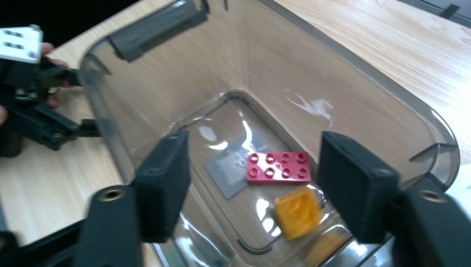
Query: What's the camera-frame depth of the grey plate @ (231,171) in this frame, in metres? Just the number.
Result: 0.263
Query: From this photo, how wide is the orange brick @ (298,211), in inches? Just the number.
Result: 1.7
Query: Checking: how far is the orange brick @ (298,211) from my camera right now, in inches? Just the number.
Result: 8.7
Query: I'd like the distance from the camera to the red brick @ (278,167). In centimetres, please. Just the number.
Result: 24.5
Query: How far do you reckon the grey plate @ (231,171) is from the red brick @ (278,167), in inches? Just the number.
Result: 2.0
